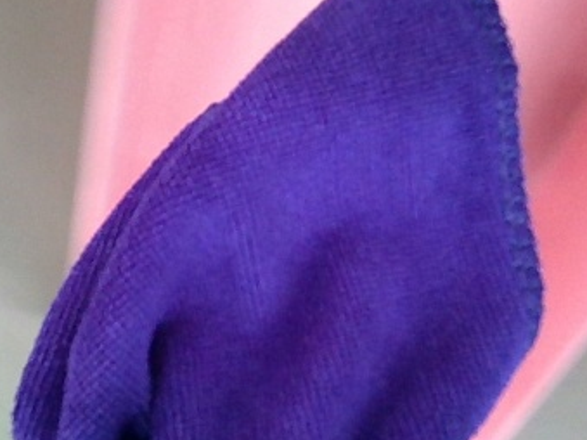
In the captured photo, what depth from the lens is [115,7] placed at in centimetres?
33.5

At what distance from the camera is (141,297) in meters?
0.10

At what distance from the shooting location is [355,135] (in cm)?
9.5

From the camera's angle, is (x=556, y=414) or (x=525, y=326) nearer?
(x=525, y=326)

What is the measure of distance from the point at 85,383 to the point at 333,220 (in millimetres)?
43

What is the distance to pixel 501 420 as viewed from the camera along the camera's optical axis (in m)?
0.38

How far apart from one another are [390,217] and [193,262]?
0.03 meters

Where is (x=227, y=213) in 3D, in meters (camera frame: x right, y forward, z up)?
(-0.009, 0.095, 0.001)

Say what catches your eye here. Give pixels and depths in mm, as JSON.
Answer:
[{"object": "cloth", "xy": [302, 310], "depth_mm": 98}]

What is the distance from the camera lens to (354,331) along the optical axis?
0.10 metres

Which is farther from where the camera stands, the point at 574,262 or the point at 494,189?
the point at 574,262

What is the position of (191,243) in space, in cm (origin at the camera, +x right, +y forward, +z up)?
(-1.5, 9.5, -0.3)

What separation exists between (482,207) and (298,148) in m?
0.03

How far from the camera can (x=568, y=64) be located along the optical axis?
1.149ft

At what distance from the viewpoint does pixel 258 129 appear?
94 millimetres

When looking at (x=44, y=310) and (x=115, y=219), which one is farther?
(x=44, y=310)

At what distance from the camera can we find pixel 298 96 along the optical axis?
0.309ft

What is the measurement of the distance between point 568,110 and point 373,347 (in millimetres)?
310
